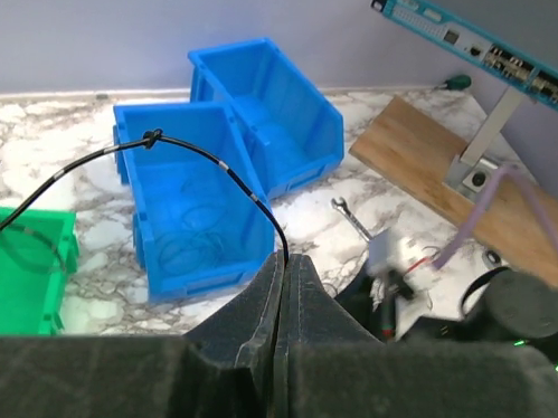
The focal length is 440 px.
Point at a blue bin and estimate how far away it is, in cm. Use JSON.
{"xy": [290, 125], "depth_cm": 75.8}
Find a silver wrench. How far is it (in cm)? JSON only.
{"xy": [340, 205], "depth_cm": 71.4}
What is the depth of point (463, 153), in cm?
78.6
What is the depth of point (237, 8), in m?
0.681
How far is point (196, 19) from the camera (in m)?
0.669
